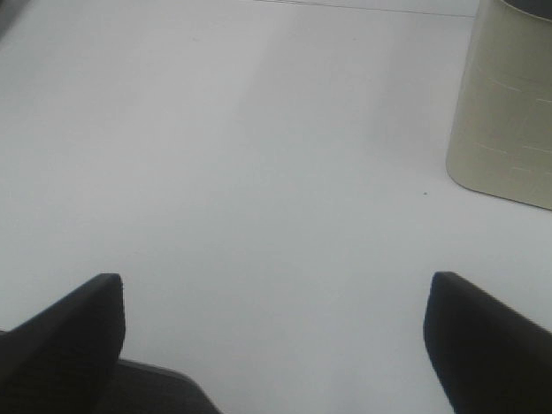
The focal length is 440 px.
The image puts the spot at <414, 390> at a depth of 34.3 cm.
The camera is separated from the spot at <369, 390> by 34.3 cm.
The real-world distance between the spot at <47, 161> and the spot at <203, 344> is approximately 28.3 cm.
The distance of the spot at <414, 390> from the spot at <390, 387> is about 1.8 cm.
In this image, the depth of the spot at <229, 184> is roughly 46.7 cm.
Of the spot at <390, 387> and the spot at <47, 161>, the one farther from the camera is the spot at <47, 161>.
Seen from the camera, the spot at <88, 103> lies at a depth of 55.0 cm.
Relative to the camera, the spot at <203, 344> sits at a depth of 36.7 cm.
